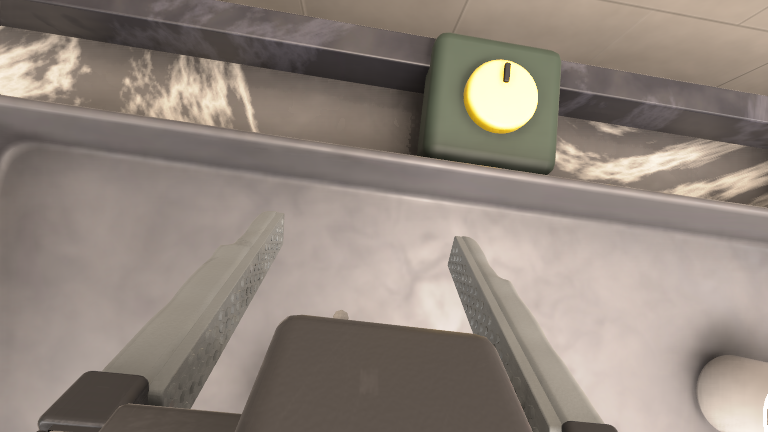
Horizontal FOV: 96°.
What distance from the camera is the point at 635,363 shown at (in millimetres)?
290

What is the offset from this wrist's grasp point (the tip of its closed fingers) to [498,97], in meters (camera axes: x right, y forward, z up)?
(0.087, 0.072, 0.094)

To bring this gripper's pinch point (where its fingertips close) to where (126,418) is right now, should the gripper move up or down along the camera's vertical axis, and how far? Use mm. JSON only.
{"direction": "down", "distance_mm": 19}

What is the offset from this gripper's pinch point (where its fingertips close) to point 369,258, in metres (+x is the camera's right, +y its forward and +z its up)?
(-0.004, 0.112, -0.023)

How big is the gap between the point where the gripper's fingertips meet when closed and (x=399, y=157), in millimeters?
64

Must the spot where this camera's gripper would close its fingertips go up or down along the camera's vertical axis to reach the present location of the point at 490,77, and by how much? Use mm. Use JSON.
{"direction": "up", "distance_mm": 108}

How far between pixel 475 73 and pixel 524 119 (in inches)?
1.84

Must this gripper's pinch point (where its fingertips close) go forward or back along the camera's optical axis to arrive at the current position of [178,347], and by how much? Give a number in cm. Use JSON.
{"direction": "back", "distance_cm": 8.8}

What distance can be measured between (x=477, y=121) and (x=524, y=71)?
0.049 m

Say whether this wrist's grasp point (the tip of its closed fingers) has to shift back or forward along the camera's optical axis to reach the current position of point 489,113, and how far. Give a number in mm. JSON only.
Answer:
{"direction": "forward", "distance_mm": 70}

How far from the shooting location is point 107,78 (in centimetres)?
28.7

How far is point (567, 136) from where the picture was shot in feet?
1.043

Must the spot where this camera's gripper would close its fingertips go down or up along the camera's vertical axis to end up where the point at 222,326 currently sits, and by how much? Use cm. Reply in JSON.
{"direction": "down", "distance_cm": 1.9}

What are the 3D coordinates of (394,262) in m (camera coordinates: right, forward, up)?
(0.009, 0.282, -0.038)

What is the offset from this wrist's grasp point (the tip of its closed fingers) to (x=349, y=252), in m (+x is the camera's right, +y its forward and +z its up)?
(-0.020, 0.111, -0.018)

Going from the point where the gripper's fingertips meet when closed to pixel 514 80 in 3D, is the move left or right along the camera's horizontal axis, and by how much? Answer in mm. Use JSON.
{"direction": "right", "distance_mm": 99}

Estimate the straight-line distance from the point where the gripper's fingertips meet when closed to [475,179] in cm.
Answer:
9.2

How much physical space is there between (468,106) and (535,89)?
0.160 ft

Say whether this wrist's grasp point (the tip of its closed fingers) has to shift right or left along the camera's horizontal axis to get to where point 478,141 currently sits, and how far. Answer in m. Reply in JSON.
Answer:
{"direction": "right", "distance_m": 0.074}

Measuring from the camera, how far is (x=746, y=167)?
0.331 metres
